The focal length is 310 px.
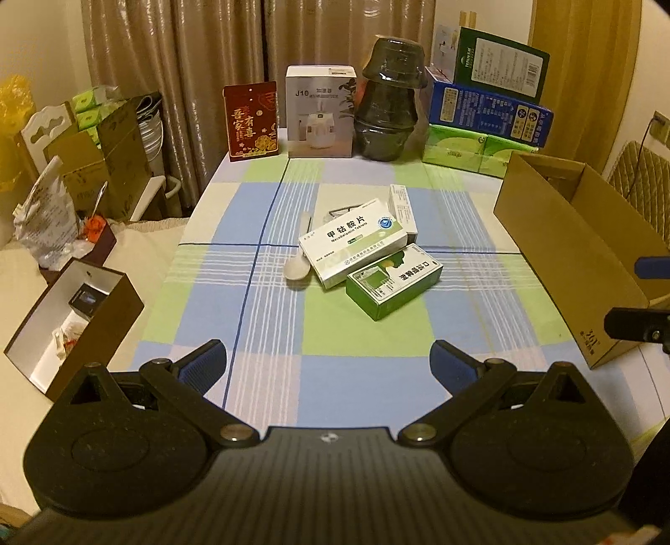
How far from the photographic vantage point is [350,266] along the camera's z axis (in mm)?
369

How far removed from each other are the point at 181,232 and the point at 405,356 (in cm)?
80.3

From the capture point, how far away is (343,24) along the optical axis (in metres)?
1.167

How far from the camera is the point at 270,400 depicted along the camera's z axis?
279mm

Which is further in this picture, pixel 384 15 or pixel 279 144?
pixel 384 15

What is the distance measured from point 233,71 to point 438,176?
1.244 metres

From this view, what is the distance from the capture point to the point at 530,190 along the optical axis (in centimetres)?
39.7

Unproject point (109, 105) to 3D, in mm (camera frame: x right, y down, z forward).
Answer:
(-907, -666, 930)

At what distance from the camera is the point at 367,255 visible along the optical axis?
37.3 cm

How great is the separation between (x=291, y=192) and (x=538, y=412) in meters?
0.519

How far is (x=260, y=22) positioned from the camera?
111.5 centimetres

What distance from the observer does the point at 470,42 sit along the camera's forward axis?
437 millimetres

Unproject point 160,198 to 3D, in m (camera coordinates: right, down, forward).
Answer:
(-0.773, -0.315, 1.266)

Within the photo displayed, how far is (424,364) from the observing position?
0.311 metres

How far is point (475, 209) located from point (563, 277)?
0.222 m

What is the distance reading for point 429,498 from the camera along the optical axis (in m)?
0.041

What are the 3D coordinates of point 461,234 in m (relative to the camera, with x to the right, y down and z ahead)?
(0.213, -0.052, 0.470)

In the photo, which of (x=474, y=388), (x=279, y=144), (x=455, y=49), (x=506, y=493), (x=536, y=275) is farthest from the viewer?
(x=279, y=144)

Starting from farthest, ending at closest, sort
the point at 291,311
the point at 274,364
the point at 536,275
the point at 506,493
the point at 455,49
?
the point at 455,49 → the point at 536,275 → the point at 291,311 → the point at 274,364 → the point at 506,493

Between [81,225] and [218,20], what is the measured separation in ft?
3.671

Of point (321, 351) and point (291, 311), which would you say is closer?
point (321, 351)

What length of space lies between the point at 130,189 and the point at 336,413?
1.197 metres

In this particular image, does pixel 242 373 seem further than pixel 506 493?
Yes
